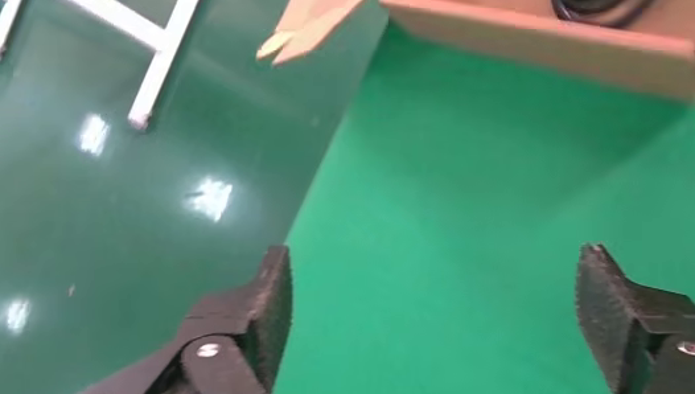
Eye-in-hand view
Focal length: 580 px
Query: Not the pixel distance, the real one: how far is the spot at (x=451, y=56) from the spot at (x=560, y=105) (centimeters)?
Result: About 8.2 centimeters
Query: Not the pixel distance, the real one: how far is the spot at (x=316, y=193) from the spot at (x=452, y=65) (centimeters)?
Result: About 12.5 centimeters
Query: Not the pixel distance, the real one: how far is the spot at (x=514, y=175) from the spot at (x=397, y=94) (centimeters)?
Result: About 10.3 centimeters
